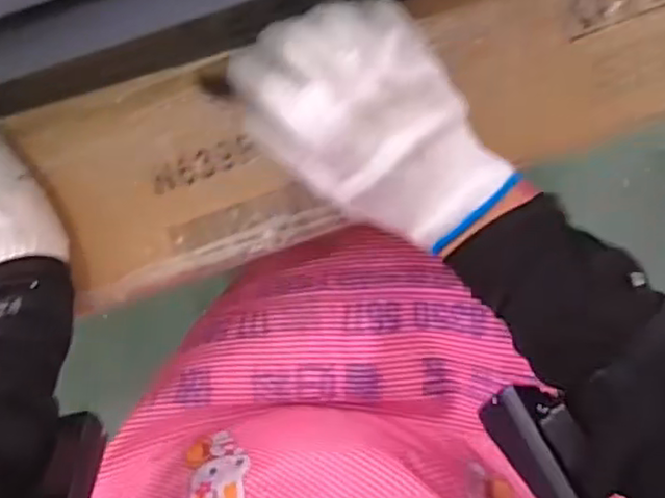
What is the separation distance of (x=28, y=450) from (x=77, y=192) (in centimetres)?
15.4

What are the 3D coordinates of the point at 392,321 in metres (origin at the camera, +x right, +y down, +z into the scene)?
(0.037, 0.046, 0.460)

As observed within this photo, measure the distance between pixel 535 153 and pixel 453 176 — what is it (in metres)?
0.08

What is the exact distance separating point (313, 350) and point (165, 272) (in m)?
0.11

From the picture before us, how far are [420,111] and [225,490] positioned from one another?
23.5 cm

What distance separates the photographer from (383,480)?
38.9cm

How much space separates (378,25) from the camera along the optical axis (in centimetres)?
34.6

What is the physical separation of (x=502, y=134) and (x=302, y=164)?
4.74 inches

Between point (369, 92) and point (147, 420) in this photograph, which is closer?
point (369, 92)

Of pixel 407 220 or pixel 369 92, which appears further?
pixel 407 220

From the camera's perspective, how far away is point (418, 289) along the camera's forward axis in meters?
0.46

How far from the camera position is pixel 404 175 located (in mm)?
353

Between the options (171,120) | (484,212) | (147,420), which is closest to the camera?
(484,212)

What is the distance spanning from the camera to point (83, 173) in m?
0.41

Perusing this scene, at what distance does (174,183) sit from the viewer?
41.0 centimetres

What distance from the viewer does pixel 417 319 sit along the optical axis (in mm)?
460

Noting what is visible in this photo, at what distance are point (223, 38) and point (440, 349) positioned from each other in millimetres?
241

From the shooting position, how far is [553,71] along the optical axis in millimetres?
401

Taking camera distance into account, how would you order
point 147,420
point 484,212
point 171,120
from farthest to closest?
1. point 147,420
2. point 171,120
3. point 484,212

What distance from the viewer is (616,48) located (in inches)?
15.64

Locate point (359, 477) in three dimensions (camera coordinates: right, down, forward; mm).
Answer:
(13, 124, 394)

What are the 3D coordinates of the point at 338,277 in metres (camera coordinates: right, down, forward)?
(0.003, 0.018, 0.472)

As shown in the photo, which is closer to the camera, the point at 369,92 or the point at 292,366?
the point at 369,92
